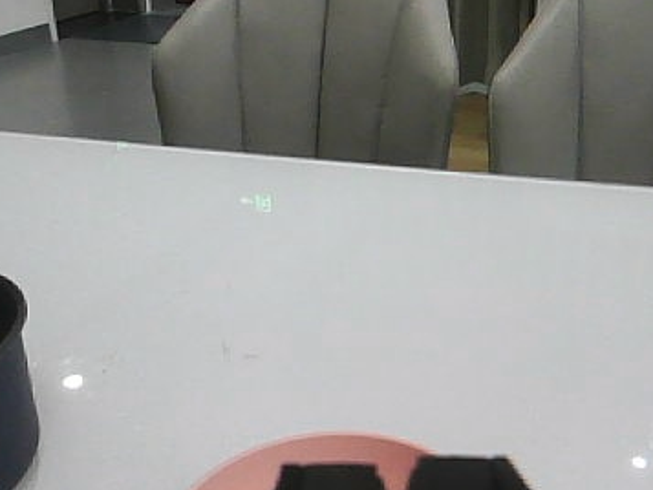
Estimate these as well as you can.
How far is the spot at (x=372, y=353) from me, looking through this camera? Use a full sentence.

The distance between the lens and the spot at (x=372, y=353) is 58.5 centimeters.

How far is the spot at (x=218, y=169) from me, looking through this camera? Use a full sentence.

The distance between the lens and the spot at (x=218, y=169) is 94.0 centimeters.

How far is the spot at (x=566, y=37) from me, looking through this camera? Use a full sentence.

The distance between the lens and the spot at (x=566, y=37) is 118.6 centimeters.

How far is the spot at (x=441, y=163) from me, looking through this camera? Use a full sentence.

The distance between the lens and the spot at (x=441, y=163) is 125.6 centimeters.

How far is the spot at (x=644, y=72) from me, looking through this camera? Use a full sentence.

The distance between the lens and the spot at (x=644, y=72) is 119.2 centimeters.

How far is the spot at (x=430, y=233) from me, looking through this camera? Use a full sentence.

The distance between the lens and the spot at (x=430, y=233) is 76.3 centimeters.

